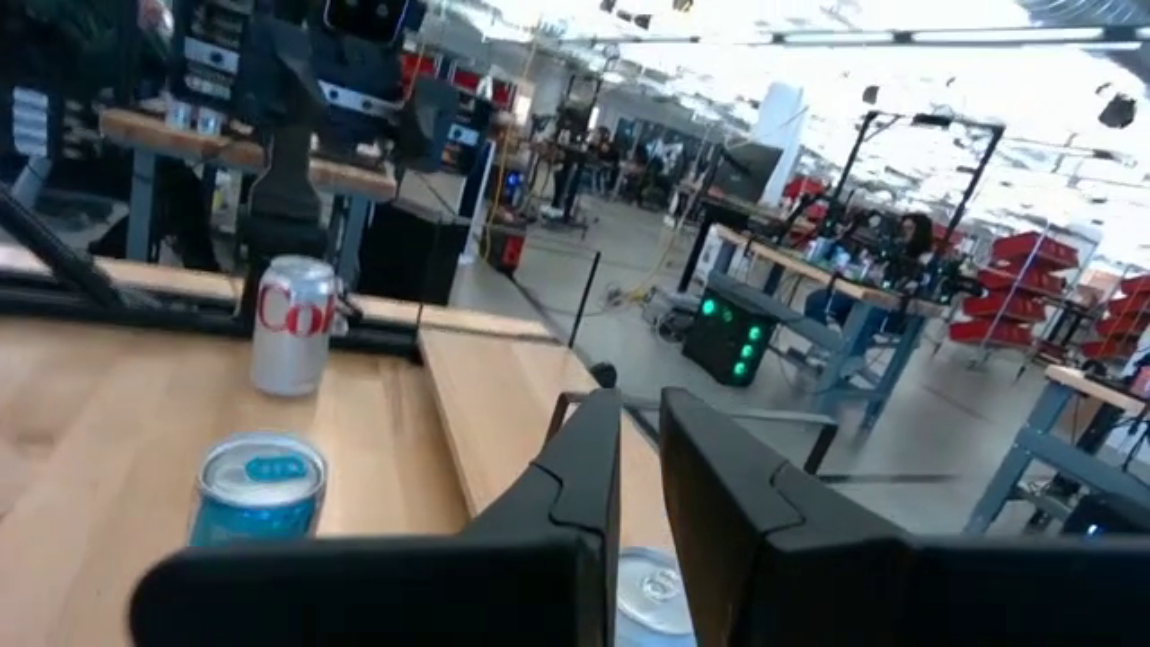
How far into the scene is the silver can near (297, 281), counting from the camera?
51.7 cm

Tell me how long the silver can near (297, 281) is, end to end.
13.2 cm

